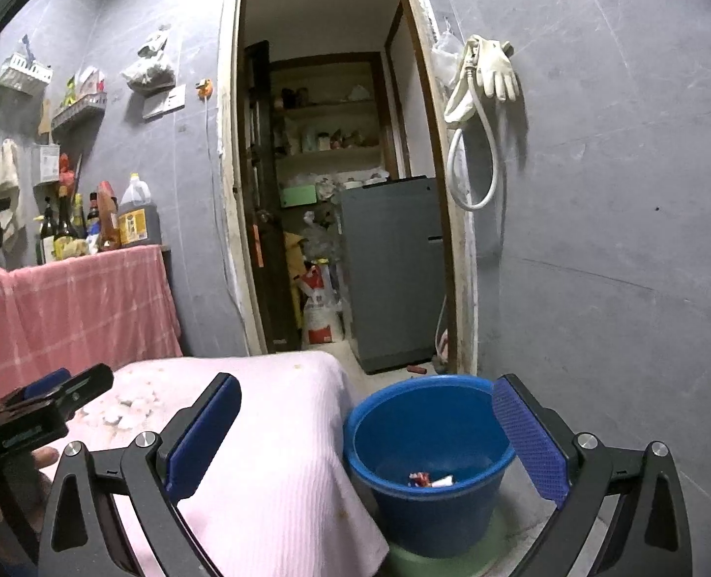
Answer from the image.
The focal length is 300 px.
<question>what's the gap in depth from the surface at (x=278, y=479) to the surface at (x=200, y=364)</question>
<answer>267 millimetres</answer>
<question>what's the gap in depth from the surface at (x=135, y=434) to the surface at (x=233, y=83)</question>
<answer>528 millimetres</answer>
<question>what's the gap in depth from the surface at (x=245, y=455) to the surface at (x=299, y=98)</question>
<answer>1653 millimetres</answer>
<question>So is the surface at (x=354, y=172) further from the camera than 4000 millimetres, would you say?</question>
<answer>no</answer>
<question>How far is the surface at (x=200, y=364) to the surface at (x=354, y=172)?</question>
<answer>1878 millimetres</answer>
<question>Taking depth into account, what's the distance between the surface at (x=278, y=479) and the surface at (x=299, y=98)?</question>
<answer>2335 millimetres</answer>
